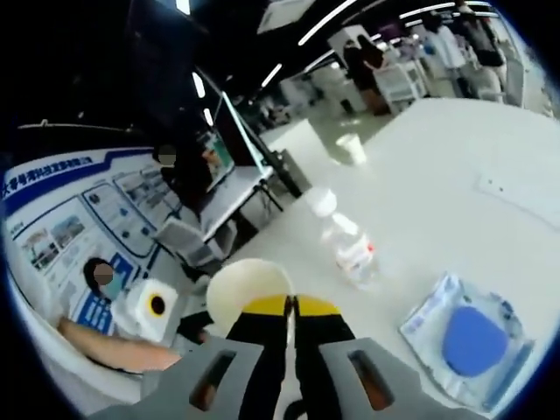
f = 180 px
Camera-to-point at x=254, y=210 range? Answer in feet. 5.3
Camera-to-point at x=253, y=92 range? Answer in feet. 12.2
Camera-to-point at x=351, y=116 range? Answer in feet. 11.4
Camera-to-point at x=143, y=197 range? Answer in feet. 7.3
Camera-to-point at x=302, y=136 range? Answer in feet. 6.0
